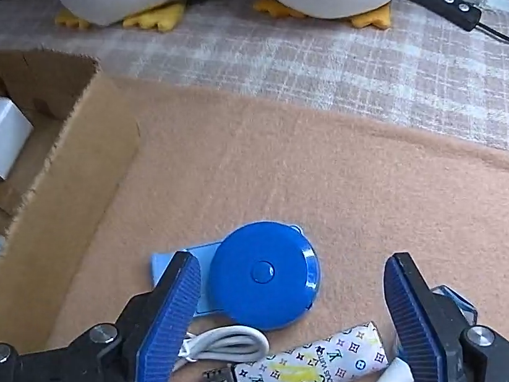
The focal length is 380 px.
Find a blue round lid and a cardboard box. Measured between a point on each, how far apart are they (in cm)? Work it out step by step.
Blue round lid: at (266, 268), depth ~ 16.3 cm
Cardboard box: at (57, 193), depth ~ 15.5 cm
Difference across the image ~ 10.4 cm
Depth difference = 16.3 - 15.5 = 0.8 cm
Straight-line distance = sqrt(difference across the image**2 + depth difference**2) = sqrt(10.4**2 + 0.8**2) = 10.4 cm
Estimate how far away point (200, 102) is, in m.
0.240
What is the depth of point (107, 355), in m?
0.067
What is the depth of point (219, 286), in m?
0.161
